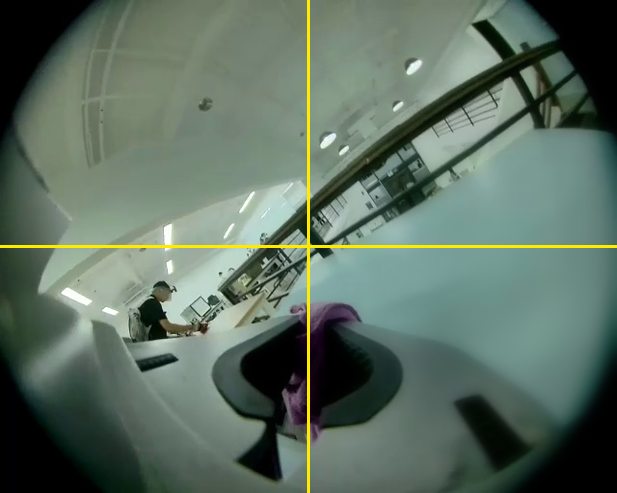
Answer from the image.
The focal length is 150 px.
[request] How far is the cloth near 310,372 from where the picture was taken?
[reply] 9 centimetres
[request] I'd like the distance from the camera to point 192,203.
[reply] 173 centimetres
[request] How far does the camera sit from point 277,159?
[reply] 363 centimetres
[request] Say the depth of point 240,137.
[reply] 250 centimetres
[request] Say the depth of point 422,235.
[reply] 33 centimetres
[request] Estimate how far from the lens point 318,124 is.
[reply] 353 centimetres
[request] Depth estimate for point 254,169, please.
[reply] 292 centimetres
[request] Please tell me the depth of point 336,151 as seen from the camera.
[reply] 558 centimetres
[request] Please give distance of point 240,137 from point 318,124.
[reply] 234 centimetres
